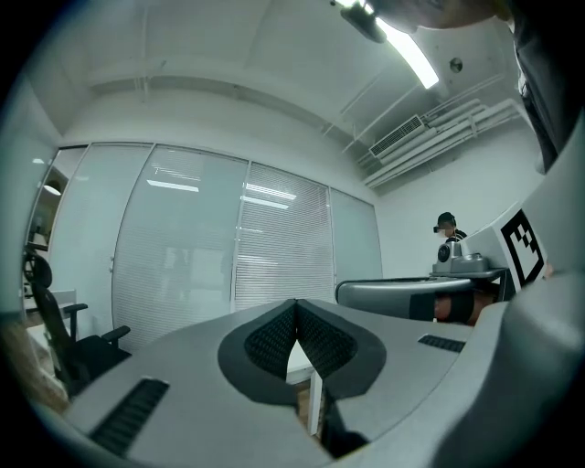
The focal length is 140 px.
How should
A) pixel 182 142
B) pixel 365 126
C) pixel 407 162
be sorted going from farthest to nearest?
1. pixel 365 126
2. pixel 407 162
3. pixel 182 142

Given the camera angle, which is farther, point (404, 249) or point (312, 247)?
point (404, 249)

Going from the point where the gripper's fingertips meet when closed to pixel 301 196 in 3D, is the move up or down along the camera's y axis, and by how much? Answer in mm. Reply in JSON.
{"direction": "up", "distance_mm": 465}

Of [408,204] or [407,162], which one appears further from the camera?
[408,204]

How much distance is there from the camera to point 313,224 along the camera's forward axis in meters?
1.54

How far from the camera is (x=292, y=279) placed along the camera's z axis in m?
1.28

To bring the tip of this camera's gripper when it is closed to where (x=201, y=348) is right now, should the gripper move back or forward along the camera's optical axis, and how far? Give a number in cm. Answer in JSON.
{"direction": "back", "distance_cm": 6.6}

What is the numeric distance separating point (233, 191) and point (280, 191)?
48.4cm

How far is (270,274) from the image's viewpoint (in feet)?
3.92

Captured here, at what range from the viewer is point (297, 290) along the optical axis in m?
1.27

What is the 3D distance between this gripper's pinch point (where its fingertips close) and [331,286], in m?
1.50

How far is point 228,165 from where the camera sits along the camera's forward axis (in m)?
1.24

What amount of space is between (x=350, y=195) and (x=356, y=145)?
1.12 metres

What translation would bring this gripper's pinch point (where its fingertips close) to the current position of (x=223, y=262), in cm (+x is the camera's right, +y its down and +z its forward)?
(-57.7, 19.3, 93.1)

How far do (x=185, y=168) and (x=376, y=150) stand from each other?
239.3cm

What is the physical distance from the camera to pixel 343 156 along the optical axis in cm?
216.7

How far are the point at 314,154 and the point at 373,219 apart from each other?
1.41 meters

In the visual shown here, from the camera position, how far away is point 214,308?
36.17 inches

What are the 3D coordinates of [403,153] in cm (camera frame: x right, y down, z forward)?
(157.7, -114.2, 150.3)

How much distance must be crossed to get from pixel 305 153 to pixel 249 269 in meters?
1.64

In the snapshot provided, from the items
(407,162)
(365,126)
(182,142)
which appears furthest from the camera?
(365,126)

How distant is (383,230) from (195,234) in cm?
259.1

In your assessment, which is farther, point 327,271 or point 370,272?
point 370,272

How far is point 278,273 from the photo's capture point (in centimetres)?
122.8

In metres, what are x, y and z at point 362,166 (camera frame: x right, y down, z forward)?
(1.357, -1.297, 2.402)

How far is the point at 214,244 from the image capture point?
1.04 metres

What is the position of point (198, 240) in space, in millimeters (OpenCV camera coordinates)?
(-762, 67, 987)
